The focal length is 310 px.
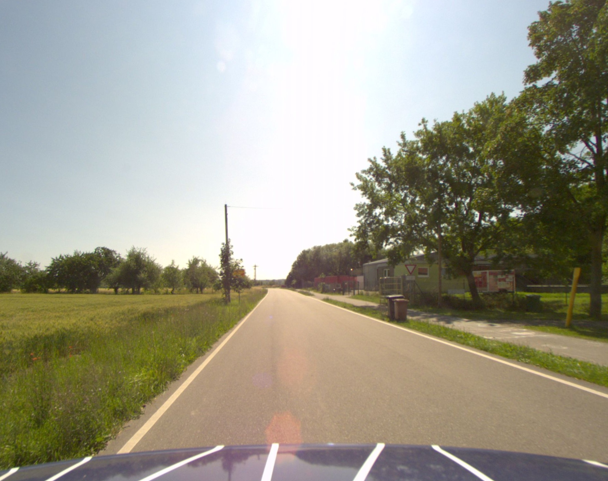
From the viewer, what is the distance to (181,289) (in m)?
60.6

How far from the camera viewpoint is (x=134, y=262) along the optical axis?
162 feet

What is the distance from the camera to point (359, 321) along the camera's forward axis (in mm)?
13637

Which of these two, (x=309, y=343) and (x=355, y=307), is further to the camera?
(x=355, y=307)

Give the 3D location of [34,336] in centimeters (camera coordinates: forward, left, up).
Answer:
(632, 613, -213)

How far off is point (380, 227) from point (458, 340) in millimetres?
15662

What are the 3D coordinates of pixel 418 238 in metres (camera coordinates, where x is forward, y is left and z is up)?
(22.67, -7.80, -0.02)

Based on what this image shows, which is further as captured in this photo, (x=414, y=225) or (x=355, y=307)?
(x=414, y=225)

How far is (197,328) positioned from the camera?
773 cm

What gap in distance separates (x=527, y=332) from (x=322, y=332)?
21.2 ft

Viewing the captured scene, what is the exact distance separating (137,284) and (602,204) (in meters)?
55.1

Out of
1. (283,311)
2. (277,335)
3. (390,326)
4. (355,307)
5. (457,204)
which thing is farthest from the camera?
(457,204)

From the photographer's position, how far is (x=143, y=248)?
5339 cm

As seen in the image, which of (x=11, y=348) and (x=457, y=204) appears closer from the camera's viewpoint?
(x=11, y=348)

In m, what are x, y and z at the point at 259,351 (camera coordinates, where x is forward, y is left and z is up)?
(7.61, 1.15, -2.84)

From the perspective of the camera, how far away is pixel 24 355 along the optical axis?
4936mm

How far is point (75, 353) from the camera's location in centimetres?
637

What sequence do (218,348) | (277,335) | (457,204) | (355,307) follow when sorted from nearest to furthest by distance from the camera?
(218,348) < (277,335) < (355,307) < (457,204)

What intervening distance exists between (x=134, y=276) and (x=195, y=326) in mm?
50547

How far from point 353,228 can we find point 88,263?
163 feet

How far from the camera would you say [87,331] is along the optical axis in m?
6.96

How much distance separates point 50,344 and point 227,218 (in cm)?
1747

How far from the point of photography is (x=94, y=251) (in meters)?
63.4
